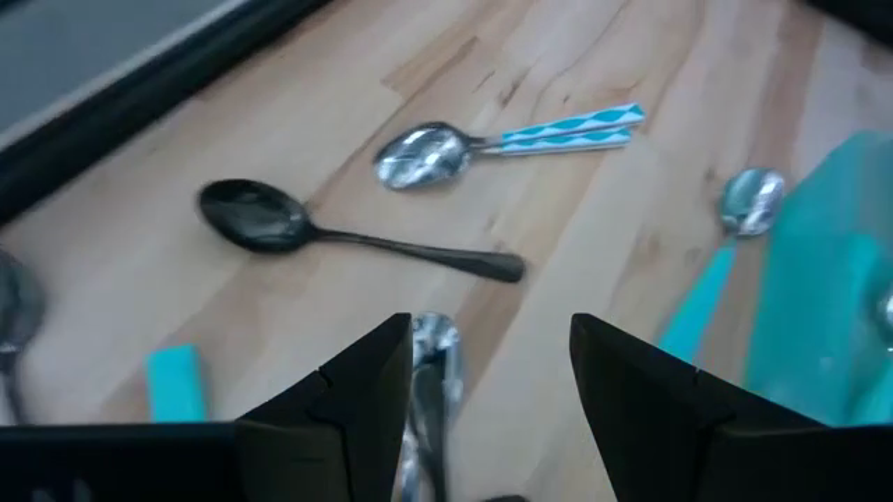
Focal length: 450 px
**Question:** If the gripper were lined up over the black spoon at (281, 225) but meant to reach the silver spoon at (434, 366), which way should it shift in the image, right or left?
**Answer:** Right

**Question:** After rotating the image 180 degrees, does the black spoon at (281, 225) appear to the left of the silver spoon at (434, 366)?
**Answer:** No

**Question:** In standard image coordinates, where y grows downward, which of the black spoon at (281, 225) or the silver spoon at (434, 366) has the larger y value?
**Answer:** The silver spoon

